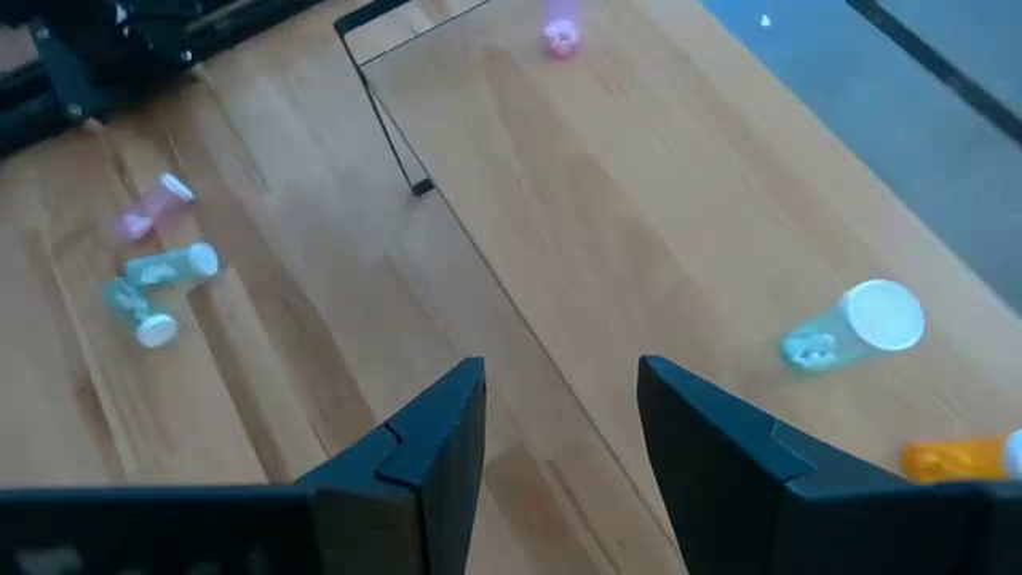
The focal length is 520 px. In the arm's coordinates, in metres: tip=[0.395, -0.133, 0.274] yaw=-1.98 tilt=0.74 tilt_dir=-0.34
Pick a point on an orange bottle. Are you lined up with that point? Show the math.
Orange bottle: pixel (963, 460)
Spot straight below the gripper: (561, 460)
Offset right in the picture ≈ 0.162 m
Offset up in the picture ≈ -0.010 m
Picture right, in the arm's axes = (cos(yaw), sin(yaw)) = (cos(-1.98), sin(-1.98)) = (-0.398, -0.917)
Picture up, in the arm's axes = (-sin(yaw), cos(yaw)) = (0.917, -0.398)
Move = offset right × picture right + offset up × picture up = 0.162 × (-0.398, -0.917) + (-0.010) × (0.917, -0.398) = (-0.074, -0.145) m
New position = tip + move = (0.395, -0.133) + (-0.074, -0.145) = (0.321, -0.278) m
Length of the move = √((-0.074)² + (-0.145)²) = 0.163 m
Lined up (within 0.02 m)? 0.163 ≥ 0.02, so no
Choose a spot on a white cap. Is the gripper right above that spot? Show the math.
White cap: pixel (157, 329)
Spot straight below the gripper: (561, 460)
Offset right in the picture ≈ -0.309 m
Offset up in the picture ≈ 0.095 m
Picture right, in the arm's axes = (cos(yaw), sin(yaw)) = (cos(-1.98), sin(-1.98)) = (-0.398, -0.917)
Picture up, in the arm's axes = (-sin(yaw), cos(yaw)) = (0.917, -0.398)
Move = offset right × picture right + offset up × picture up = -0.309 × (-0.398, -0.917) + 0.095 × (0.917, -0.398) = (0.210, 0.246) m
New position = tip + move = (0.395, -0.133) + (0.210, 0.246) = (0.605, 0.113) m
Length of the move = √(0.210² + 0.246²) = 0.323 m
Lined up (within 0.02 m)? 0.323 ≥ 0.02, so no
